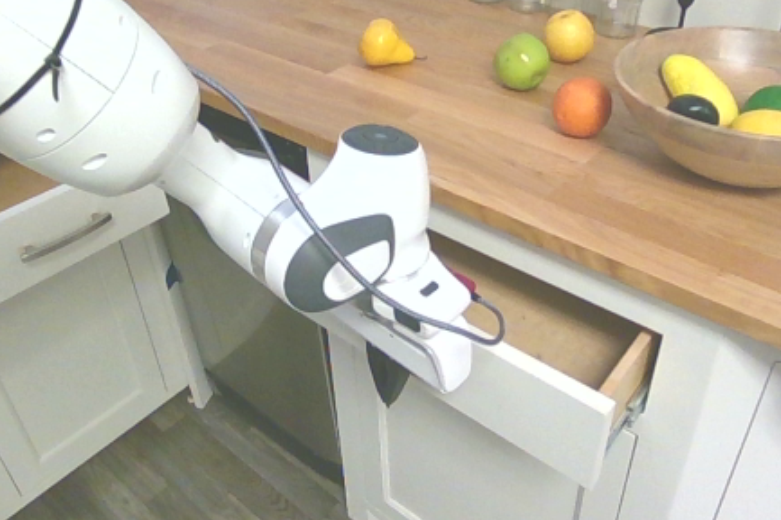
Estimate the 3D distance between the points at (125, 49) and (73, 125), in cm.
4.7
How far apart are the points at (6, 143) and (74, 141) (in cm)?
3.3
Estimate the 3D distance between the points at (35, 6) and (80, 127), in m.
0.06
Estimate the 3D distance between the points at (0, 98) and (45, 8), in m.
0.05
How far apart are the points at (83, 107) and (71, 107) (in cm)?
0.6
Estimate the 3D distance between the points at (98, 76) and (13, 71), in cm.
3.8
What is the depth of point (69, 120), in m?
0.35
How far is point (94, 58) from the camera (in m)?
0.34
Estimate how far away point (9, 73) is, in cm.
32.1
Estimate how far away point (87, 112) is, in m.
0.35
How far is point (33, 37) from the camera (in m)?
0.32
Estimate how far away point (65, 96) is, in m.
0.34
